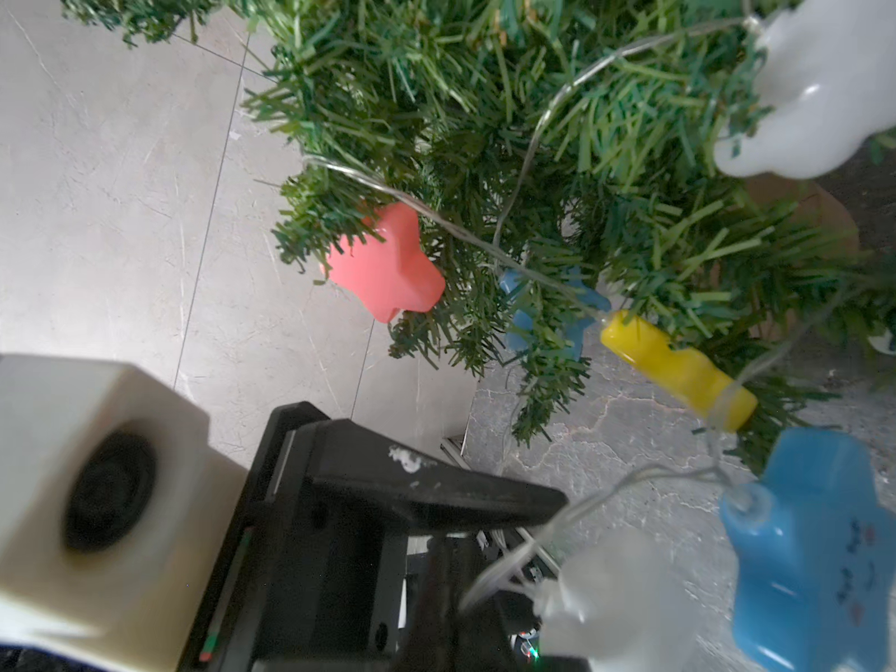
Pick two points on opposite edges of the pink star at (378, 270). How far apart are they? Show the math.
Real size ≈ 3.6 cm
Endpoints: (343, 286), (422, 252)
Apparent size = √((422 − 343)² + (286 − 252)²) = 86 px
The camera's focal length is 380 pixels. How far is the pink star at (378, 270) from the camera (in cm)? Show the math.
Distance from the camera = focal length × real size / apparent size = 380 × 3.6 / 86 = 15.9 cm
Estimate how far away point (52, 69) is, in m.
0.436
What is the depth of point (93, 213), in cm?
46.6
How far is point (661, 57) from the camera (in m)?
0.106
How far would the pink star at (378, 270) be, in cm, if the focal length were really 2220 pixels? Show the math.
Distance from the camera = focal length × real size / apparent size = 2220 × 3.6 / 86 = 92.9 cm
